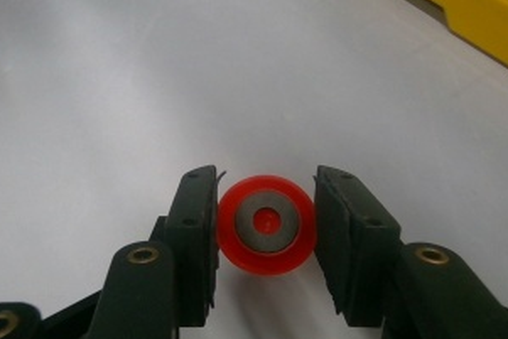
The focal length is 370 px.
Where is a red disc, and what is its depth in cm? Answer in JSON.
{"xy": [254, 260], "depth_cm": 8.9}
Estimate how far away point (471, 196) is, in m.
0.136
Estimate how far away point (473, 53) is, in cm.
17.6
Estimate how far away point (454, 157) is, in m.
0.145
